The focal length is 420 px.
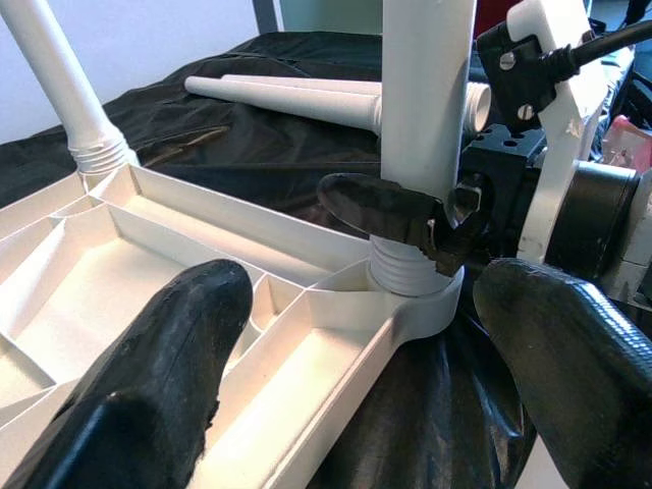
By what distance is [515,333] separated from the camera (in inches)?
3.38

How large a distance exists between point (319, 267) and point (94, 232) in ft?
0.56

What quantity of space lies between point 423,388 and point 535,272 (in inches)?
4.82

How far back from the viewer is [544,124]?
0.464 ft

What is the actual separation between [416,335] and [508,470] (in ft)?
0.23

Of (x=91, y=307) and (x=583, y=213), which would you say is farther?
(x=91, y=307)

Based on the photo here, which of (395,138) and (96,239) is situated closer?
(395,138)

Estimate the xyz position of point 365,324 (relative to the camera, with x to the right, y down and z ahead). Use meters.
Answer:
(0.018, 0.040, 0.208)

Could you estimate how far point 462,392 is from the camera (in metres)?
0.19

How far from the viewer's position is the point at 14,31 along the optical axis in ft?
0.92

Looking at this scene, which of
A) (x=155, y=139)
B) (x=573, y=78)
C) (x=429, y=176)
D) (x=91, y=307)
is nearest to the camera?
(x=573, y=78)

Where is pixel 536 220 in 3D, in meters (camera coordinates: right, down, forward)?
(0.076, -0.009, 0.151)

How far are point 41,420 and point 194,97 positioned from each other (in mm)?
482

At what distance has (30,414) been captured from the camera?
164 millimetres

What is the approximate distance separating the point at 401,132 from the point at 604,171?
0.07 meters

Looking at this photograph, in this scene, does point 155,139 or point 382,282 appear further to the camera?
point 155,139

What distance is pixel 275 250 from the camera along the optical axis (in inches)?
10.44

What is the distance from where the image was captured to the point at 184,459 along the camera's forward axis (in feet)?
0.22

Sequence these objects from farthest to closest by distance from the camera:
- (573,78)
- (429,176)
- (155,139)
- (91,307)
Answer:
(155,139), (91,307), (429,176), (573,78)

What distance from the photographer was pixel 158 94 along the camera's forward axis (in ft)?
1.96

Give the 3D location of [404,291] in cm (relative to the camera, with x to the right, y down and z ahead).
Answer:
(3.6, 2.2, 19.7)

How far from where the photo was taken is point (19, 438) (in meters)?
0.16

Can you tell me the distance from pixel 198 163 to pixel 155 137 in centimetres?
10.9
